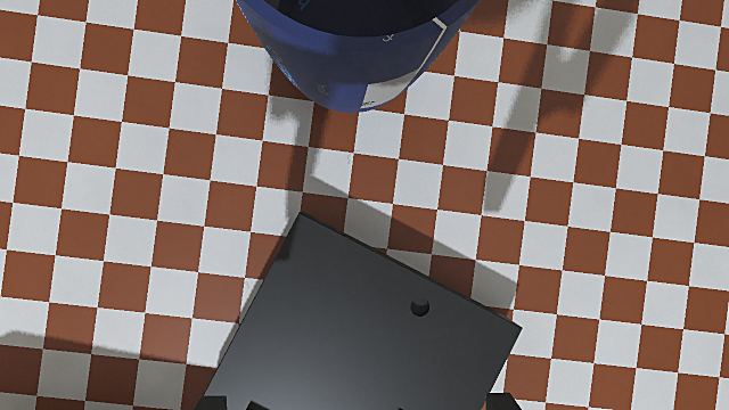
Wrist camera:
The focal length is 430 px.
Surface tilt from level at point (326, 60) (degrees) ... 90
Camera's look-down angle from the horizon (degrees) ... 87
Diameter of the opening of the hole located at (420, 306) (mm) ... 8
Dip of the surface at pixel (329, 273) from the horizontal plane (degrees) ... 0
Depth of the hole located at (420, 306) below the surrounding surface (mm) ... 5
